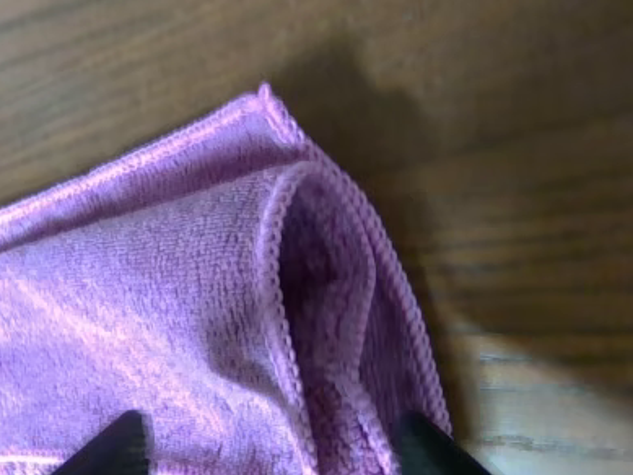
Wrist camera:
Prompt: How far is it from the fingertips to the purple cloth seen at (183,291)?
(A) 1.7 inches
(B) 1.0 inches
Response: A

